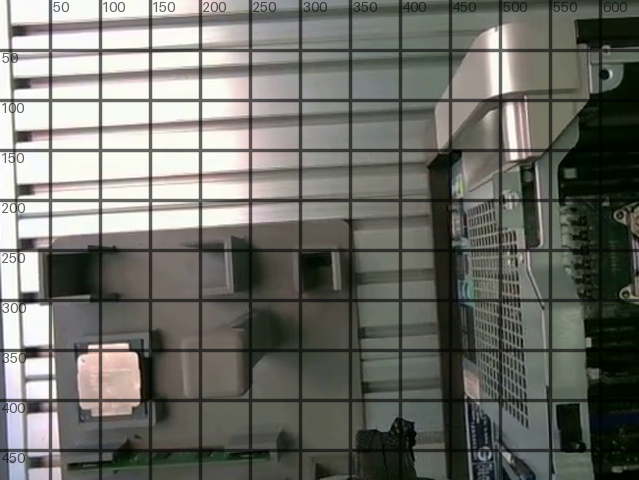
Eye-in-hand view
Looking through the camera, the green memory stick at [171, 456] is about three hundred fifty-seven millimetres away.
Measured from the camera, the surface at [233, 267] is three hundred forty millimetres away.
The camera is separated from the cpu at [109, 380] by three hundred fifty-eight millimetres.
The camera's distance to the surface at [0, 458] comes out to three hundred eighty-three millimetres.
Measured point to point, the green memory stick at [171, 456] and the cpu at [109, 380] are sixty-seven millimetres apart.
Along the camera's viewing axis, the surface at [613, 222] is three hundred forty-nine millimetres out.
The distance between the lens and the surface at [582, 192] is three hundred fifty-one millimetres.
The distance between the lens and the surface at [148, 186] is three hundred eighty-eight millimetres.
